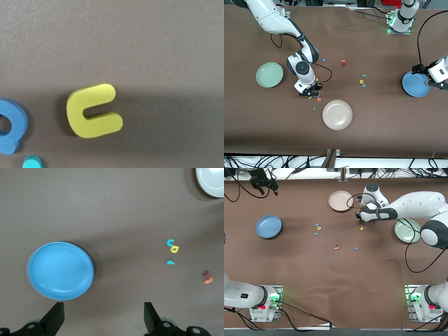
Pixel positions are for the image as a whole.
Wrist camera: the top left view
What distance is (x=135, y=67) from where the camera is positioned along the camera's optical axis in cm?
16.0

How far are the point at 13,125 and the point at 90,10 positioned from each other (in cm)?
6.5

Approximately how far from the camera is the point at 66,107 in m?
0.156

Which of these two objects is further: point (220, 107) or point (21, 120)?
point (220, 107)

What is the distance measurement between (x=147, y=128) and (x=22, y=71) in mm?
67

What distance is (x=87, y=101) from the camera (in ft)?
0.493

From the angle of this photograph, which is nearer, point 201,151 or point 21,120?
point 21,120

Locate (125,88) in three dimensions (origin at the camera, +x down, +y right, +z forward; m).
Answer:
(0.002, 0.006, 0.160)

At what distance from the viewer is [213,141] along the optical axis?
0.556 ft

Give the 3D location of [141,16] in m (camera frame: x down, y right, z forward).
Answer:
(-0.032, 0.014, 0.159)

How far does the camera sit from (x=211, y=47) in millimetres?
165

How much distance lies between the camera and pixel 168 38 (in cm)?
16.2

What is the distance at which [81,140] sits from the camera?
0.520 ft

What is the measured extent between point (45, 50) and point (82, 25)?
21mm

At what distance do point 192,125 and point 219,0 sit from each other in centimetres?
6.1

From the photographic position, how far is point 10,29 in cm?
14.9

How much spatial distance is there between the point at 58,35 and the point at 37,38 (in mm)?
10

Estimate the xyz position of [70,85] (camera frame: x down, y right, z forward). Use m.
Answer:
(0.001, -0.020, 0.156)

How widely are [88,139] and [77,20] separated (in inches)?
2.27

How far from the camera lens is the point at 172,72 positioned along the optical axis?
6.42 inches
